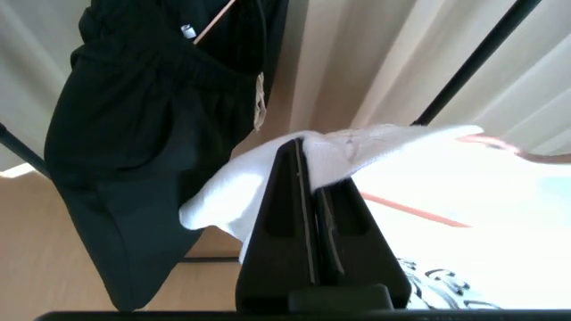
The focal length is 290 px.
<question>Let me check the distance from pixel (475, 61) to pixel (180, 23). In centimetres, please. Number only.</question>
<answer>36.2</answer>
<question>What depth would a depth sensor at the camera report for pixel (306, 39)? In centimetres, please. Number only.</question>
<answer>61.1</answer>
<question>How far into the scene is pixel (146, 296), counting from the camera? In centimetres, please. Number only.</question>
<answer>46.7</answer>
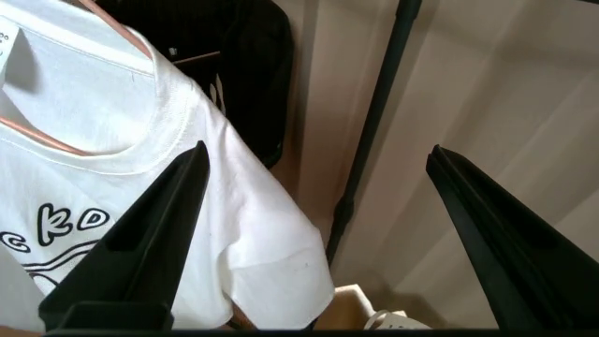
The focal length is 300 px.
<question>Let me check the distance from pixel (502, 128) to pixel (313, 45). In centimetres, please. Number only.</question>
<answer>40.7</answer>
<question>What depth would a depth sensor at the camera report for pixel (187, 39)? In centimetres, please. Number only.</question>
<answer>56.0</answer>
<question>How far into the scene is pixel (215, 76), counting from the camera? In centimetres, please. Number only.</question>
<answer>61.2</answer>
